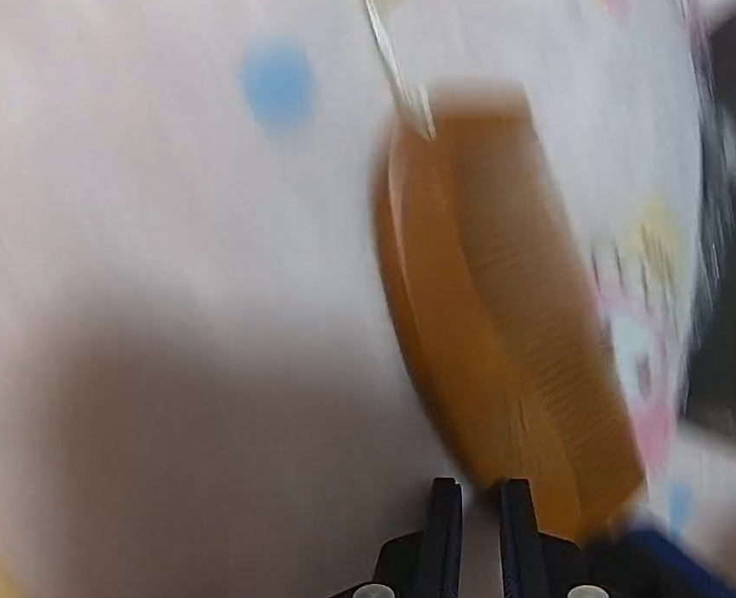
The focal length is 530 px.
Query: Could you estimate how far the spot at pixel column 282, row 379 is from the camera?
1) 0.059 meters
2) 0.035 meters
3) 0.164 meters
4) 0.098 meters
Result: 4
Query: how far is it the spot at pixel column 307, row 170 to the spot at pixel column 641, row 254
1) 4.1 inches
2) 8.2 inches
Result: 1
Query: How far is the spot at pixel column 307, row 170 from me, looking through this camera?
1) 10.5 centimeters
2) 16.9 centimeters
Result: 1
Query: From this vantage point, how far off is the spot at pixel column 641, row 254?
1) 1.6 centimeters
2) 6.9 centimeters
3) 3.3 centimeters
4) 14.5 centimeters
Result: 4
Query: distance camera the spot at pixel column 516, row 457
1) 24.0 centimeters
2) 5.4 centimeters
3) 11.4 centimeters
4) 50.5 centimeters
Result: 3
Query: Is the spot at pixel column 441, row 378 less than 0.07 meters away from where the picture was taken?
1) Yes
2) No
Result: 2
